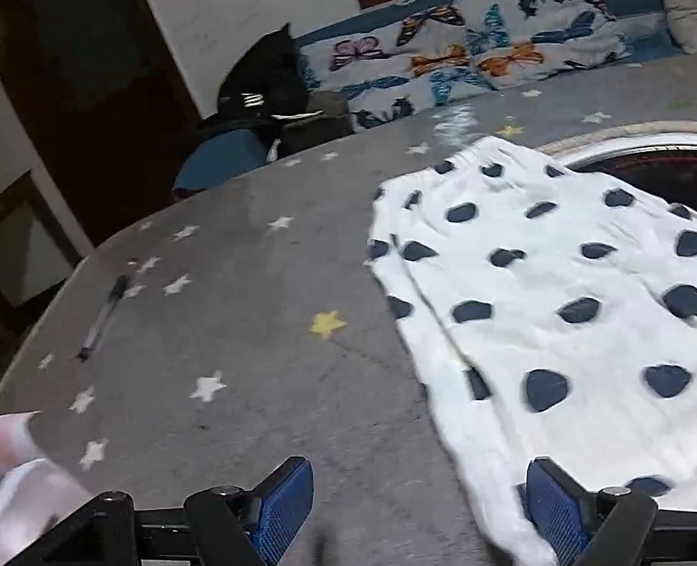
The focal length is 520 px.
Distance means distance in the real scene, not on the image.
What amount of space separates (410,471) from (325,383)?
81 millimetres

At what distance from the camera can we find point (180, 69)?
203.3 cm

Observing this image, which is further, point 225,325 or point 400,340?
point 225,325

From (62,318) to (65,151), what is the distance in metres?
2.23

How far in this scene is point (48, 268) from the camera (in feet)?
8.45

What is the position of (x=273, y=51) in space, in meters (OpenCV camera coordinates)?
(-0.308, -0.886, 1.833)

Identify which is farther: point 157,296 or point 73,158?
point 73,158

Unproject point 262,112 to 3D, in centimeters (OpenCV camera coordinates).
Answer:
(-29.2, -56.3, 163.4)

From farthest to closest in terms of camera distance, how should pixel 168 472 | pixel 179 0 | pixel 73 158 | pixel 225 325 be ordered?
pixel 73 158 > pixel 179 0 > pixel 225 325 > pixel 168 472

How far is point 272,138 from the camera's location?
158.2cm

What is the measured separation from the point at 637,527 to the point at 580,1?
2041 millimetres

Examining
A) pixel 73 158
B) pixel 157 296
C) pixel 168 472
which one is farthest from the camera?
pixel 73 158

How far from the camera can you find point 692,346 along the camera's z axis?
0.552ft

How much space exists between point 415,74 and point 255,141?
0.64 metres

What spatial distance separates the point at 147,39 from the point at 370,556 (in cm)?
231.7

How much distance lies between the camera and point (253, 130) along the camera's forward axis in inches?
61.68

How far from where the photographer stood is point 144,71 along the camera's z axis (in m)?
2.10

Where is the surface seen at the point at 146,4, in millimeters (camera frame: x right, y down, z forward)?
(-900, -1207, 1875)

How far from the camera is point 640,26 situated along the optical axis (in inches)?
64.34

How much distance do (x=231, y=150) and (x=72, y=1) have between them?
1.47 meters

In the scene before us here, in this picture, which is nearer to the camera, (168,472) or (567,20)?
(168,472)

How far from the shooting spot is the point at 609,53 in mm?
1628

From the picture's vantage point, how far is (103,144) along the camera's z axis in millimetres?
2282
